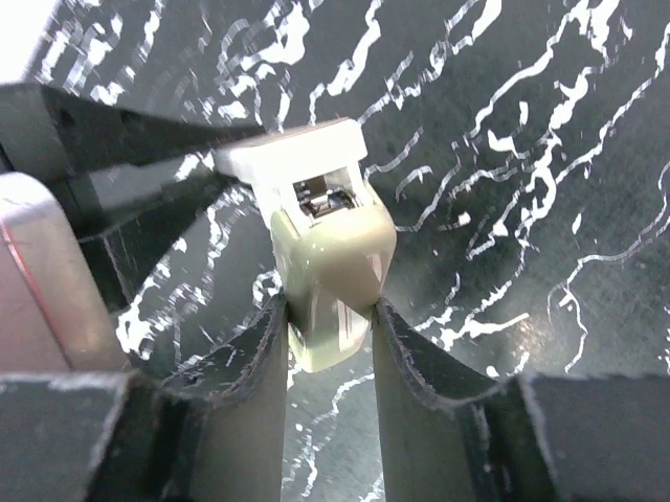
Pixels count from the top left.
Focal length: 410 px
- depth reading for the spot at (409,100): 255 millimeters
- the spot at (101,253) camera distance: 103 millimeters
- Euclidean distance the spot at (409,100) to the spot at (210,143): 142 millimeters
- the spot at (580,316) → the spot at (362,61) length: 203 millimeters
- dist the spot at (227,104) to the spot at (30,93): 226 millimeters
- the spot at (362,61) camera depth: 266 millimeters
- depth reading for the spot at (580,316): 221 millimeters
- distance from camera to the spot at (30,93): 90 millimeters
